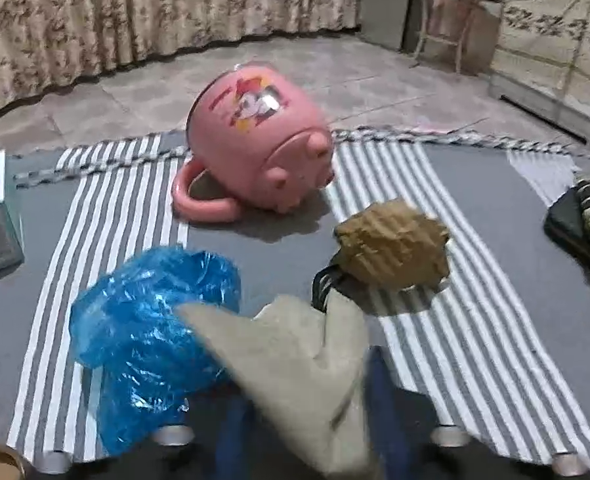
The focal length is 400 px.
(1) Which of the two, pixel column 426, row 312 or pixel column 16, row 43, is further from the camera?
Solution: pixel column 16, row 43
(2) How far is pixel column 64, row 333 from where the picture was taken? I need it in centimeters.
Solution: 17.2
(3) Kindly provide the distance between pixel column 64, row 333 and pixel column 115, row 394. I need it in centimeters.
Solution: 7.0
